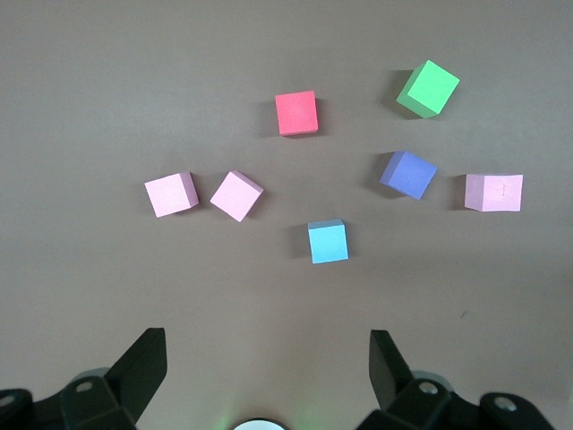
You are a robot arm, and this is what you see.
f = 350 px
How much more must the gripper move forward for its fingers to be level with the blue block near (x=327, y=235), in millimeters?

Approximately 417 mm.

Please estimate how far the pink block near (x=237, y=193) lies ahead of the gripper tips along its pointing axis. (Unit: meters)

Approximately 0.411 m.

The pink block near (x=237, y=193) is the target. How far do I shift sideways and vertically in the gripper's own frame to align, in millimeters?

75 mm left and 69 mm up.

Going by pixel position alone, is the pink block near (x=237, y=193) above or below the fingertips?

Above.

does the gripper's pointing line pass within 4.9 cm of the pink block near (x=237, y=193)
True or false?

False.

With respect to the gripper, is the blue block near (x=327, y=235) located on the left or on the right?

Right.

